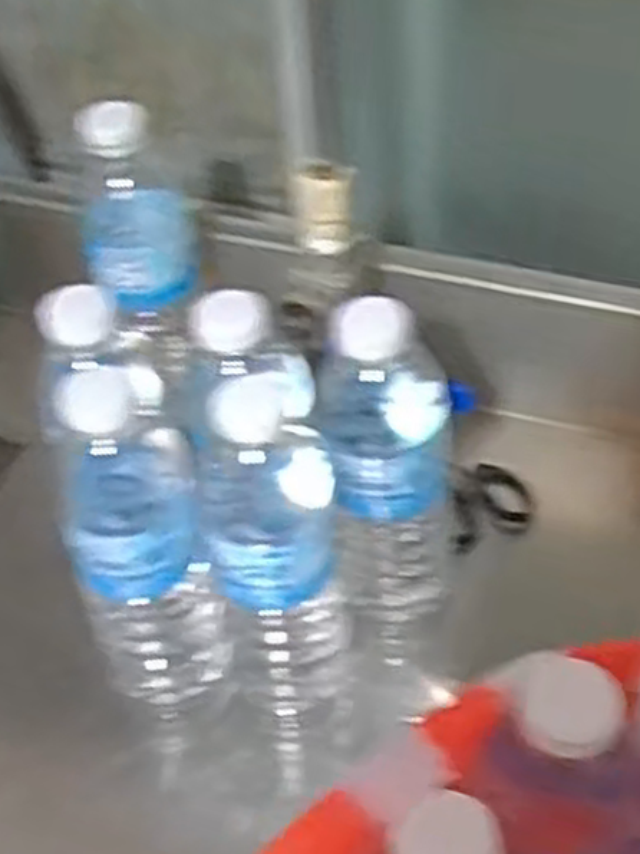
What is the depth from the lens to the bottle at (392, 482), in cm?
58.2
